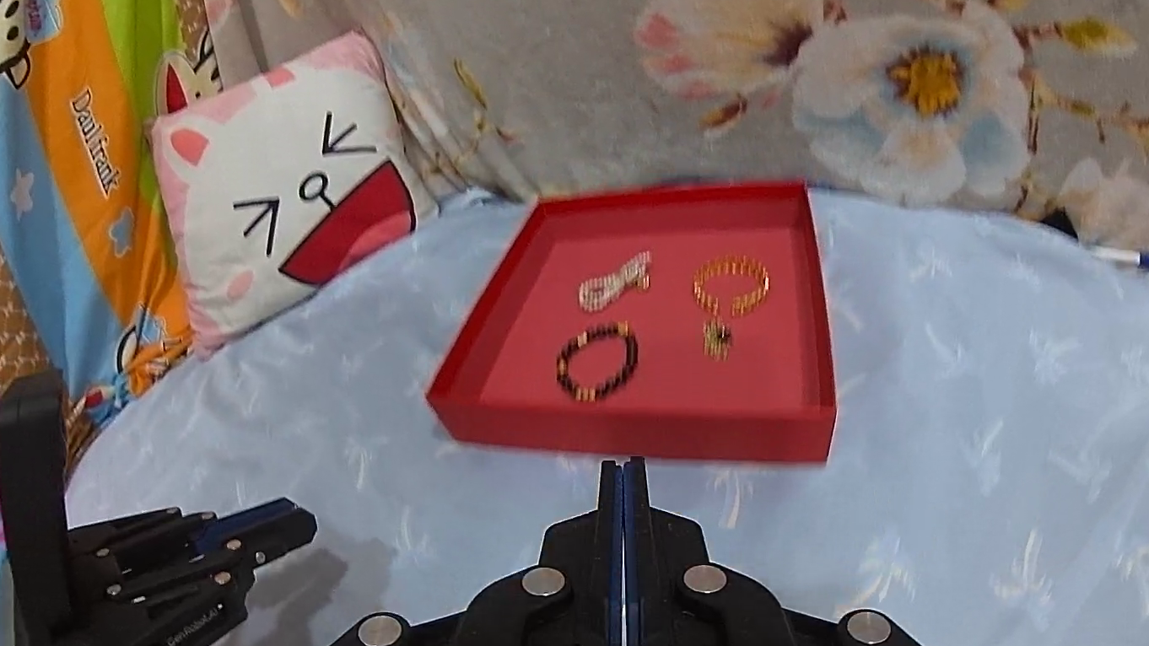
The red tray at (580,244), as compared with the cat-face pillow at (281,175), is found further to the right in the image.
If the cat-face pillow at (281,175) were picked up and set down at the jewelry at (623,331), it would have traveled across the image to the right.
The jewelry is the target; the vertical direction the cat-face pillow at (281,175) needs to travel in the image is down.
